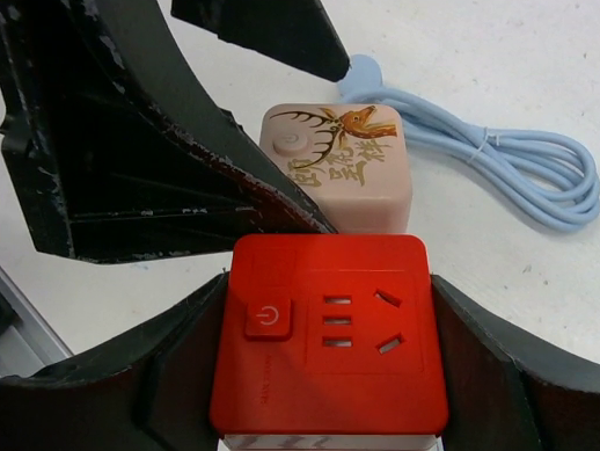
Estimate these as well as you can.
(1) does point <399, 446> exceed 5 cm in distance from the camera
Write 1 for yes and 0 for no.
Solution: 1
(2) please estimate depth for point <487, 411>
Solution: about 8.8 cm
(3) Find the distance between point <229, 279> and the camera.
Solution: about 13.2 cm
